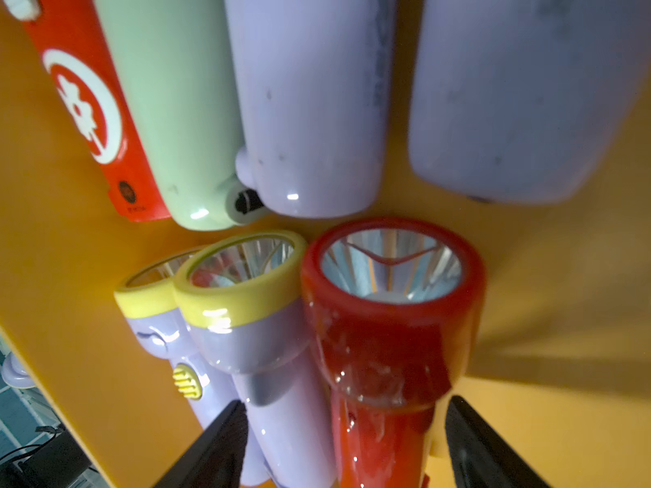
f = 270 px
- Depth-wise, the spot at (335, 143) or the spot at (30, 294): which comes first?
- It looks like the spot at (335, 143) is nearer.
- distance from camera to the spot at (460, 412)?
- 0.079m, roughly.
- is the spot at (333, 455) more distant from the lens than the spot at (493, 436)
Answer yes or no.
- yes
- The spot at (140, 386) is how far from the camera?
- Looks like 0.129m.
